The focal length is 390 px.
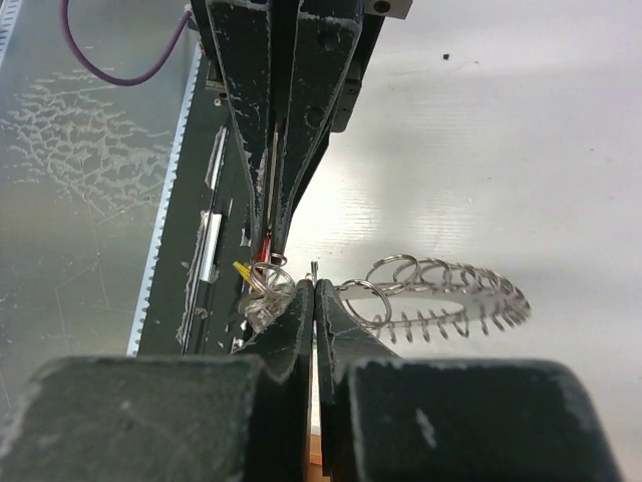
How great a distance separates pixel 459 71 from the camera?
366mm

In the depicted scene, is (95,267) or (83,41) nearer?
(95,267)

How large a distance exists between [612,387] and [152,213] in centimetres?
43.9

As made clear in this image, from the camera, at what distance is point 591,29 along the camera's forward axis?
341 mm

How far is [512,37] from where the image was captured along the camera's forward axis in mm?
360

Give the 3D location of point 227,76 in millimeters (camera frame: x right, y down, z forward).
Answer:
(-35, -62, 147)

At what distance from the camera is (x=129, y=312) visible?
1.322ft

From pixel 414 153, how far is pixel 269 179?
8.69 inches

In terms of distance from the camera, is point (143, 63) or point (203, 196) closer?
point (203, 196)

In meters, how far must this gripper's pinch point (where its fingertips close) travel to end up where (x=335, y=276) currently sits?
0.205

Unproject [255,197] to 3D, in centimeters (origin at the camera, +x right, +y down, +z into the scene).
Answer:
(-3.0, -2.1, 17.9)

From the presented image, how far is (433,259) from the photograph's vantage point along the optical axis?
0.331 m

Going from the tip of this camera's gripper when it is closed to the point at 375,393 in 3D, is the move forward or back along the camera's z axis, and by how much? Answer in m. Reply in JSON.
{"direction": "back", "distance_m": 0.117}

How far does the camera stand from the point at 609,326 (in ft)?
0.938

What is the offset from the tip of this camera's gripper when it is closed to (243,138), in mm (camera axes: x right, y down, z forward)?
(-31, -61, 15)

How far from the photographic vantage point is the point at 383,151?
369 millimetres

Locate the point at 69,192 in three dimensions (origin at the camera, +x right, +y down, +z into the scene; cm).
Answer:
(-30.2, -6.0, 46.6)

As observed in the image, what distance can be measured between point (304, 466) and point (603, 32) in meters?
0.425

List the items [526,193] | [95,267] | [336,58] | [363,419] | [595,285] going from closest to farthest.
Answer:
[363,419] < [336,58] < [595,285] < [526,193] < [95,267]

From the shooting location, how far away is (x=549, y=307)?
300 millimetres

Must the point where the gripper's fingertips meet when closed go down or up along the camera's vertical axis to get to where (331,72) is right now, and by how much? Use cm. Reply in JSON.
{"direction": "up", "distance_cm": 7.9}

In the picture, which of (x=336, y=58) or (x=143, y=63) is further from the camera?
(x=143, y=63)

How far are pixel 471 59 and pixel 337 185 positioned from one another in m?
0.173

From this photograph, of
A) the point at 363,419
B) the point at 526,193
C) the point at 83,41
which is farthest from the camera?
the point at 83,41

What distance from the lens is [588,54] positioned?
33.6cm

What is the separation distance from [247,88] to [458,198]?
241 mm

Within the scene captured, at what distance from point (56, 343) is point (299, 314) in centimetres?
43.1
